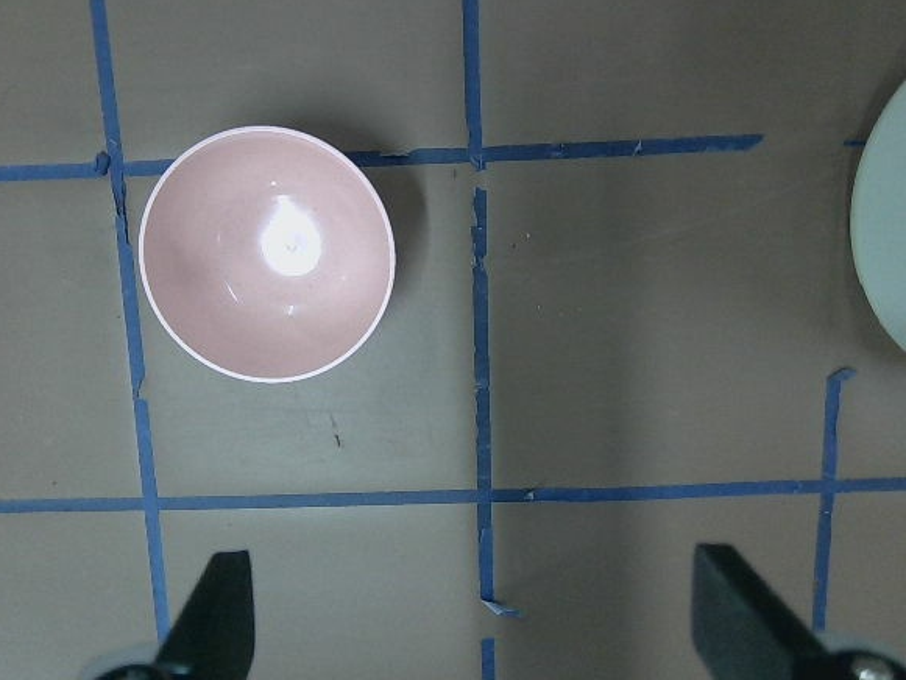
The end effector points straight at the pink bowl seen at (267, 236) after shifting 4.3 inches to the left and 2.8 inches up.
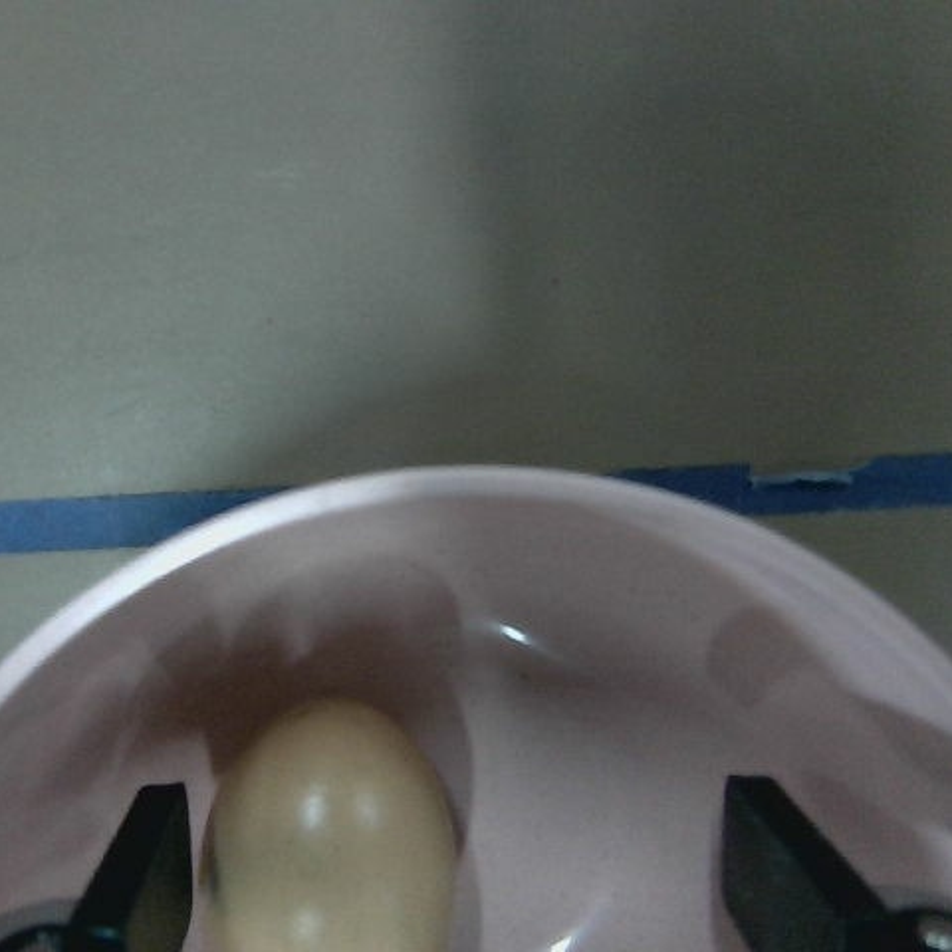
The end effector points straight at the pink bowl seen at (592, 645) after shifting 1.0 inches to the right and 1.1 inches up.
